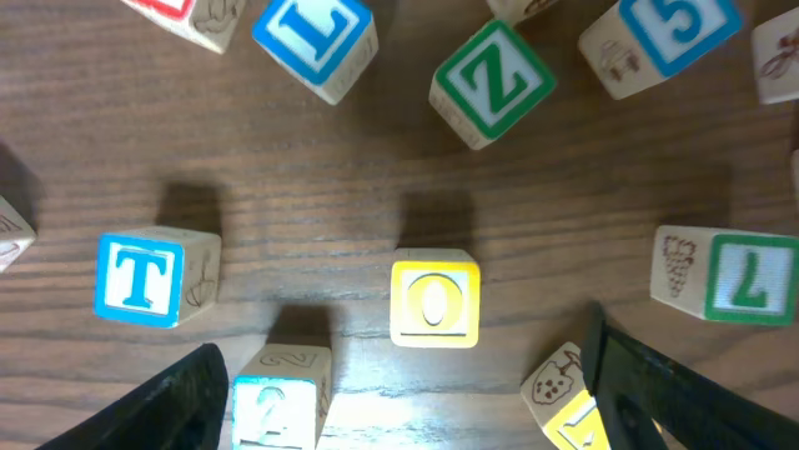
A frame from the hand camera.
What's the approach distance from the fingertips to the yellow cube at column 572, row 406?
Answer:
0.029 m
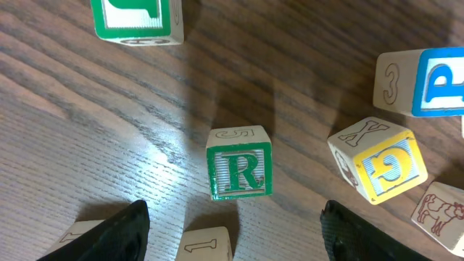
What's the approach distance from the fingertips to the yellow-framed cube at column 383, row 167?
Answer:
0.022 m
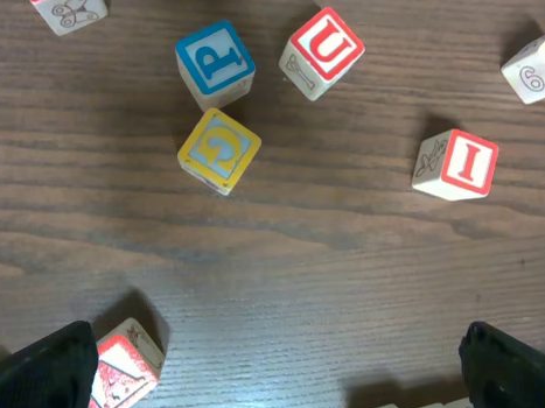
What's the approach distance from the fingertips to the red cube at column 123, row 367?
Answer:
0.049 m
